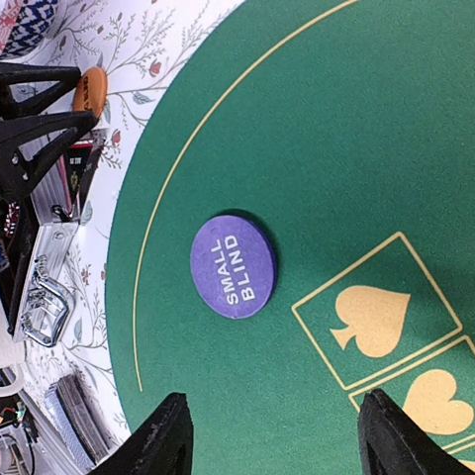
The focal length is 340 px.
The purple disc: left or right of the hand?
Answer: left
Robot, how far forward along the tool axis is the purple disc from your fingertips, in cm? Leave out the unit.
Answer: 6.6
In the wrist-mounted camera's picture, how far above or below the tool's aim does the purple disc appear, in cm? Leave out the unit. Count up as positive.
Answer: +1.5
